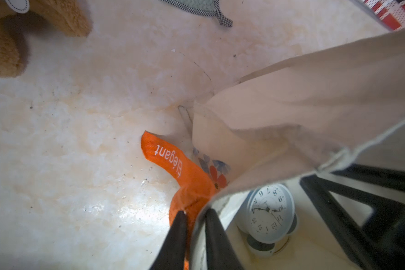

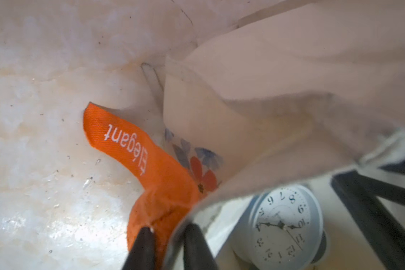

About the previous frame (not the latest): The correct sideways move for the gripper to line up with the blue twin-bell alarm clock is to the right.
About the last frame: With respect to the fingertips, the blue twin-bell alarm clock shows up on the right side of the frame.
